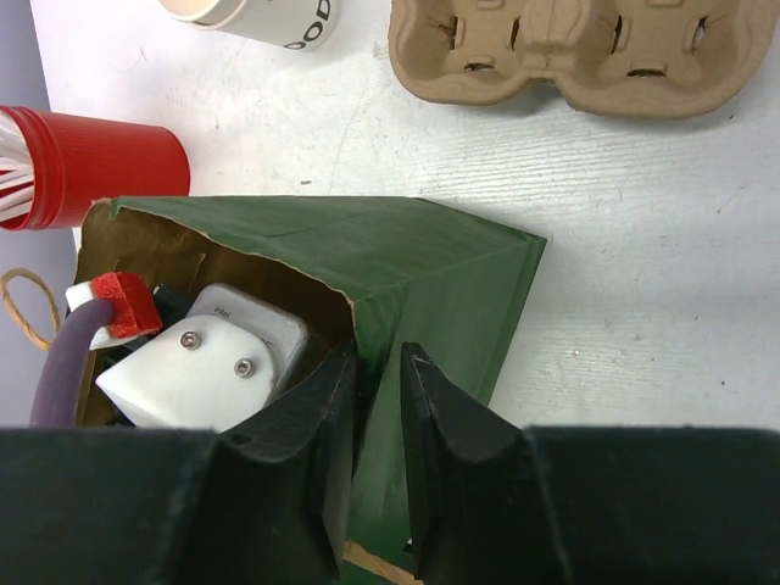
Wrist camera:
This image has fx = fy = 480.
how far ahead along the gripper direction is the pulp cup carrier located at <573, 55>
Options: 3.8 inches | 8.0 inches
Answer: 8.0 inches
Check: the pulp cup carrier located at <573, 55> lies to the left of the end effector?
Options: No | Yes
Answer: No
